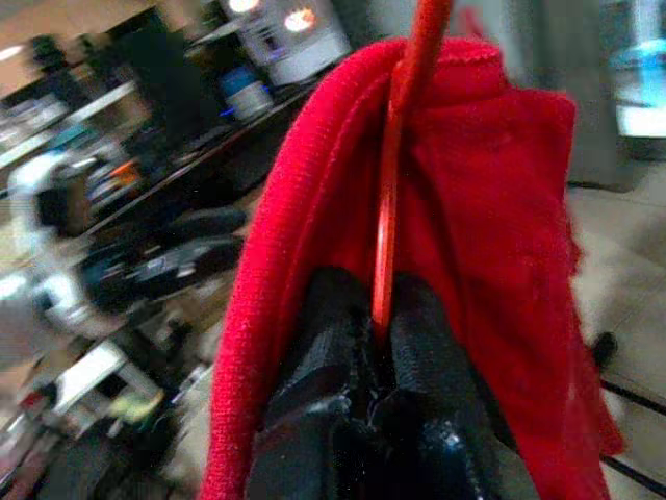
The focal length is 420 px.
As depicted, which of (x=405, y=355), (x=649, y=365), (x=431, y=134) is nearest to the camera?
(x=405, y=355)

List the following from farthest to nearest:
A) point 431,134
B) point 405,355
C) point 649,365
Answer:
1. point 649,365
2. point 431,134
3. point 405,355

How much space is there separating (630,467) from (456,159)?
37.93 inches

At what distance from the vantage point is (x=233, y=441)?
69 millimetres

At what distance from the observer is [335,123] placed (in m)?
0.079

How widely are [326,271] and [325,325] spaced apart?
0.015 meters

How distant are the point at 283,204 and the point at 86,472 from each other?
3.712ft

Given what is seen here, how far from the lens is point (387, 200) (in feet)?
0.272

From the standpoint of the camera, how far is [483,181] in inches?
4.16

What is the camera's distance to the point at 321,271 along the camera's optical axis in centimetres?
8.3

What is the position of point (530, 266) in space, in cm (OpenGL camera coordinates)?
(5.2, -0.5, -10.9)

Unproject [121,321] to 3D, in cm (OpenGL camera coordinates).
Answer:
(-14.6, -5.2, -29.3)

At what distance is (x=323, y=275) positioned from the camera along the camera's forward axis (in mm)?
82

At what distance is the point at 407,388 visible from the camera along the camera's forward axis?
6.1 centimetres

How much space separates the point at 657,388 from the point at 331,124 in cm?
103.8

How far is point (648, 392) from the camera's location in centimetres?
83.1

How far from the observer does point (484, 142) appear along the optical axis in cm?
10.5

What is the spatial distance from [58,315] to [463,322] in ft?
0.937

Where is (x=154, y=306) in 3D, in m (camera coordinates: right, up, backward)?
(-0.124, -0.042, -0.294)

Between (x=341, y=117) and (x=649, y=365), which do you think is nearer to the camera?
(x=341, y=117)

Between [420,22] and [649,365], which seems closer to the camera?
[420,22]

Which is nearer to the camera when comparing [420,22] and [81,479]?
[420,22]

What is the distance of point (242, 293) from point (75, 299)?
0.835ft
